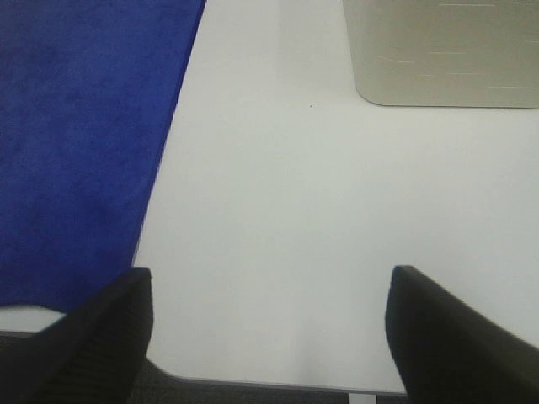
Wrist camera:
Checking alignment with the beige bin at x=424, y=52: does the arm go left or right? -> Right
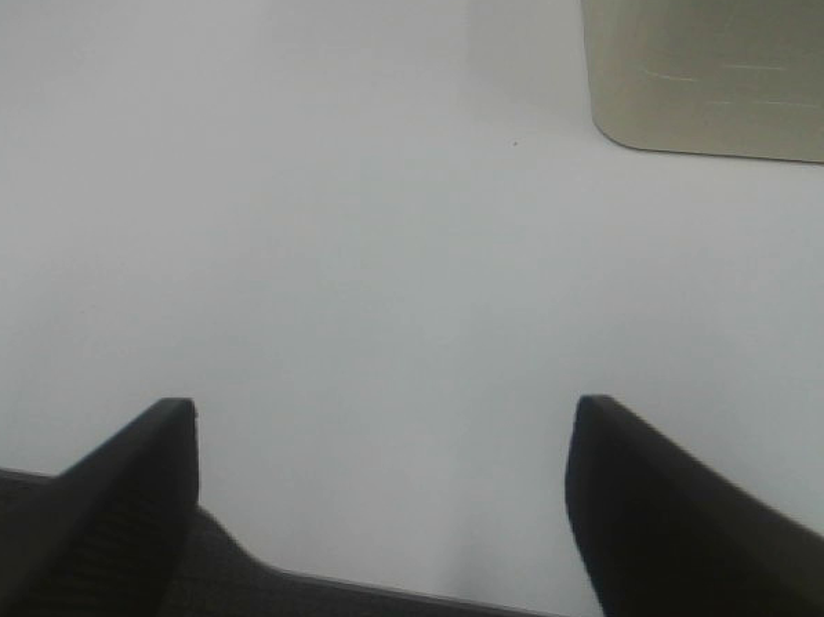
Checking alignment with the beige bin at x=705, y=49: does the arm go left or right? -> Right
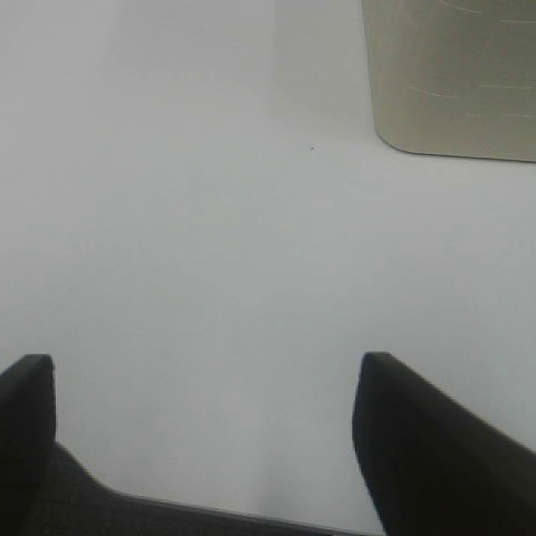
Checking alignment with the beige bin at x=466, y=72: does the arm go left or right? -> Right
